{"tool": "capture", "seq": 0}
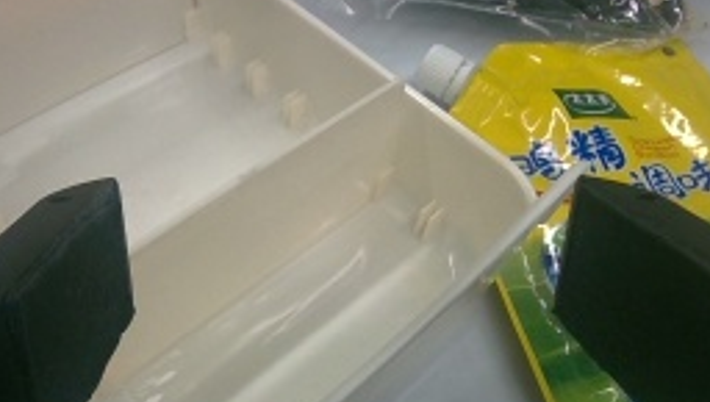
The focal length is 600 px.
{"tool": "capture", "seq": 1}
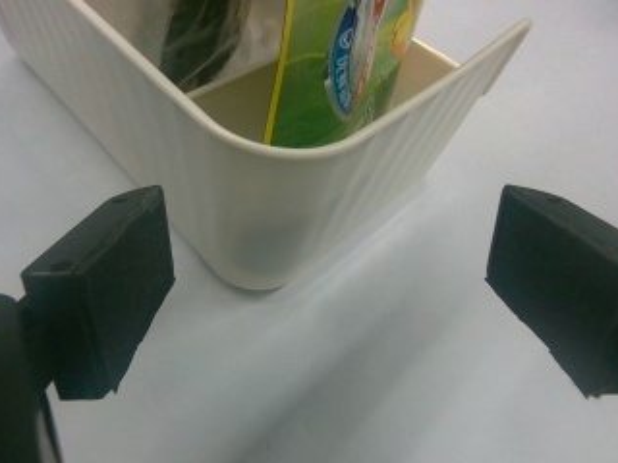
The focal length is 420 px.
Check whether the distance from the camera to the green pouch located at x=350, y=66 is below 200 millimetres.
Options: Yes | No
Yes
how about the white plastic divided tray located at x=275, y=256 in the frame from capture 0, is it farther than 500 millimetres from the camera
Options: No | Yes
No
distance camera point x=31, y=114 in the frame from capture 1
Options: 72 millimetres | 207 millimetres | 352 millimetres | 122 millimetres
207 millimetres
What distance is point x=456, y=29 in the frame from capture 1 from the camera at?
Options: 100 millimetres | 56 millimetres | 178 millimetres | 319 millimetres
319 millimetres
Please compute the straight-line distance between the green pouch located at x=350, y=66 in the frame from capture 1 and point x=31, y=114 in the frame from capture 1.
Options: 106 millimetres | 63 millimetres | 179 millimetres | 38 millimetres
179 millimetres
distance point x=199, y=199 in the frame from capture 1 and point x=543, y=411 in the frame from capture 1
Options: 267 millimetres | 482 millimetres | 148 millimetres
148 millimetres
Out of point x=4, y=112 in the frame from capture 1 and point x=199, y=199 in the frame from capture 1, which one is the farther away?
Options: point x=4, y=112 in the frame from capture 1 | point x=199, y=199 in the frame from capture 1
point x=4, y=112 in the frame from capture 1
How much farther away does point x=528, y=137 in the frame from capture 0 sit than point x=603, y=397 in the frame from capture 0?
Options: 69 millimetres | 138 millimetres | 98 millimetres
69 millimetres
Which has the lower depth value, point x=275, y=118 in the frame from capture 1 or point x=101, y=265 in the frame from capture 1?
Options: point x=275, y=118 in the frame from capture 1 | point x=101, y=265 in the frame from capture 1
point x=101, y=265 in the frame from capture 1
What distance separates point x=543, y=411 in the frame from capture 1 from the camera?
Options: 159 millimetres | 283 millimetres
159 millimetres
